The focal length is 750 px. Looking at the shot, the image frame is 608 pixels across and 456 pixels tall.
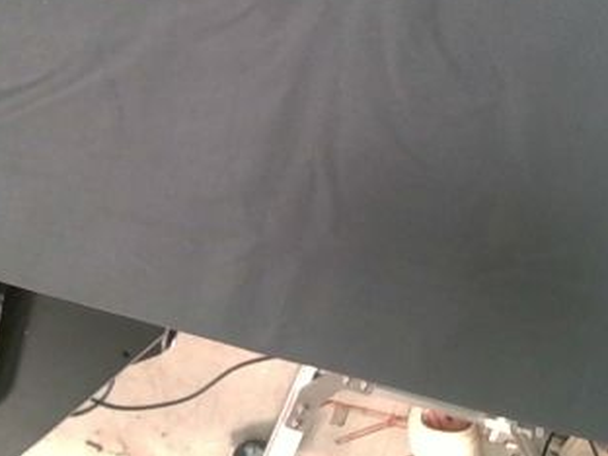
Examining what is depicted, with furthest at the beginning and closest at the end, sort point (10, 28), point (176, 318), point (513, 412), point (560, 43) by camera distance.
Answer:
point (513, 412) → point (176, 318) → point (560, 43) → point (10, 28)

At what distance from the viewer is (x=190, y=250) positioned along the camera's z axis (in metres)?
0.313

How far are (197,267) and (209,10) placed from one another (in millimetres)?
107

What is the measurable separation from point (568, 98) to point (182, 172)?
161 millimetres

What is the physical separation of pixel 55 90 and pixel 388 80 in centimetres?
13.2

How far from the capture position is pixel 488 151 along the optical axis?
314mm

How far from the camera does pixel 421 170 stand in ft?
1.027

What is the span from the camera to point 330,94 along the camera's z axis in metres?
0.297

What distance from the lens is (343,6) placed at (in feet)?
0.936

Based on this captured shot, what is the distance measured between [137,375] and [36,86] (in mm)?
1196

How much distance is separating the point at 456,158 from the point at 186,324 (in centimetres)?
13.4

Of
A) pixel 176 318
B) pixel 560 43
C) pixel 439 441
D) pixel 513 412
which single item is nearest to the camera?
pixel 560 43

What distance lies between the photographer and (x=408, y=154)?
0.310 m

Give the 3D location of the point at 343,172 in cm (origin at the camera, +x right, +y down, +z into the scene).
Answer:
(1.6, -2.3, 30.9)

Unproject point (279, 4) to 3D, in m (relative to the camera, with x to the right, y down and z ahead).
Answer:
(-0.009, -0.086, 0.282)

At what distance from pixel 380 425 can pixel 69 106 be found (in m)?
1.299

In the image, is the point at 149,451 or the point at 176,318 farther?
the point at 149,451

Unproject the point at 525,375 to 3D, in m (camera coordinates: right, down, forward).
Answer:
(0.098, 0.065, 0.351)

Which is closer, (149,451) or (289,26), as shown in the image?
(289,26)

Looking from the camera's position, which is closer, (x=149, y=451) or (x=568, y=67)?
(x=568, y=67)

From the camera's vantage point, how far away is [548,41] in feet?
0.984

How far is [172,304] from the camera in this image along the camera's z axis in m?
0.321

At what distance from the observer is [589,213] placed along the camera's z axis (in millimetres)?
328
